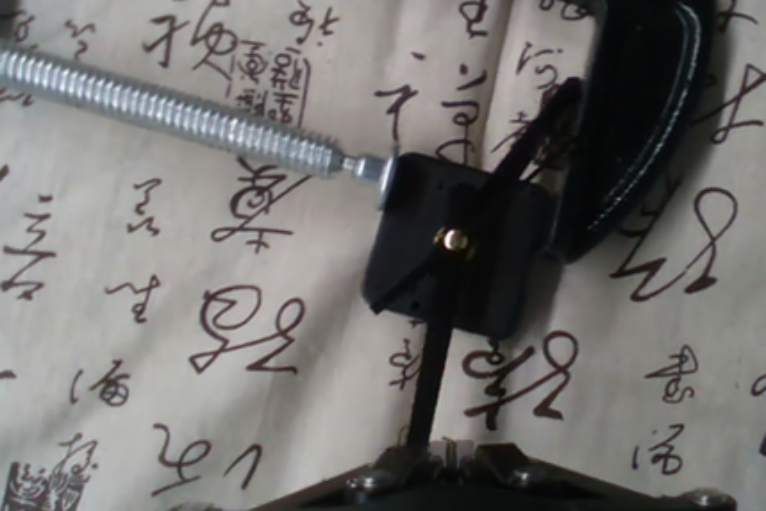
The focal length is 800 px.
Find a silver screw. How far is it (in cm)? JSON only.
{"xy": [133, 100], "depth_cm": 26.2}
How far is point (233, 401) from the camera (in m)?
0.27
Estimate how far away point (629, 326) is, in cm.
28.4
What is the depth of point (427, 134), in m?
0.28
